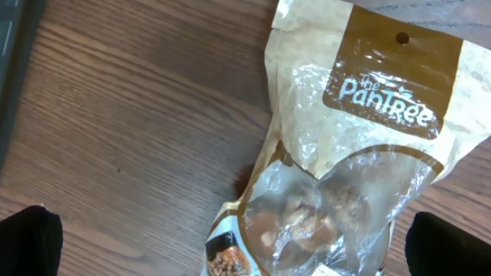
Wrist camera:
the packet side-to-side offset from the fingertips	3.7in to the right
depth of the packet	8.3in
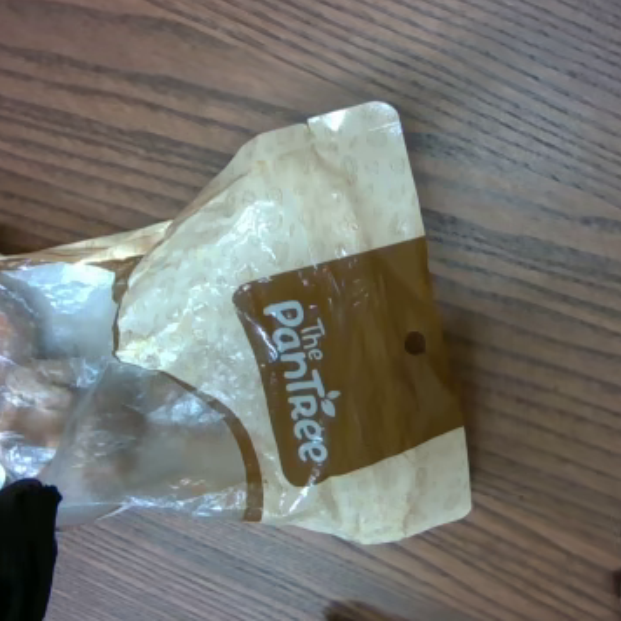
the packet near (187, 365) side-to-side offset from the fingertips	2.2in to the left
depth of the packet	7.5in
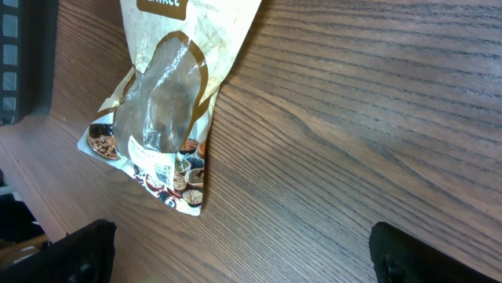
the packet side-to-side offset from the fingertips	3.2in to the left
depth of the packet	7.8in
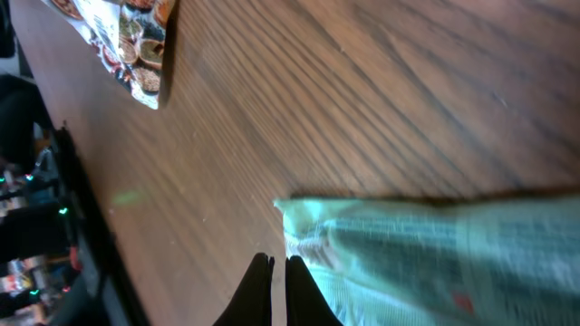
the packet near (120, 25) side-to-side offset from the fingertips	4.0in to the left
depth of the packet near (120, 25)	6.9in
